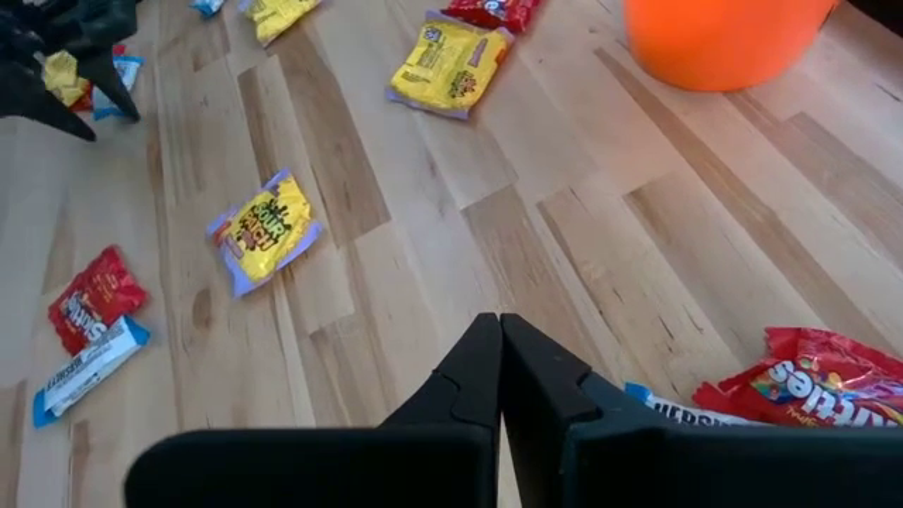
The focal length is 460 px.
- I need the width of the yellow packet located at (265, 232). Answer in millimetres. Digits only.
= 74
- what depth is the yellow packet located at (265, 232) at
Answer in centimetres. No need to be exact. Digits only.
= 32
